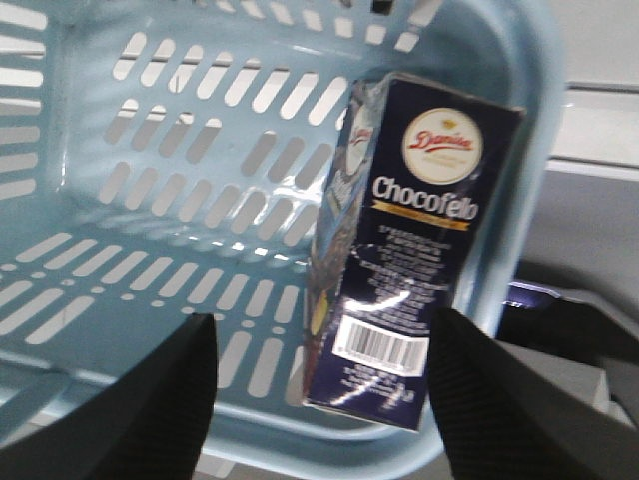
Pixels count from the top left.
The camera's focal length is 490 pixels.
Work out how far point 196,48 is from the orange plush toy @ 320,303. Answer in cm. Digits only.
not in the image
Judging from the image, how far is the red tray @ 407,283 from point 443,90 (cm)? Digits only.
not in this picture
Locate the basket and estimate the distance from the camera (cm).
536,120, 16.2 centimeters
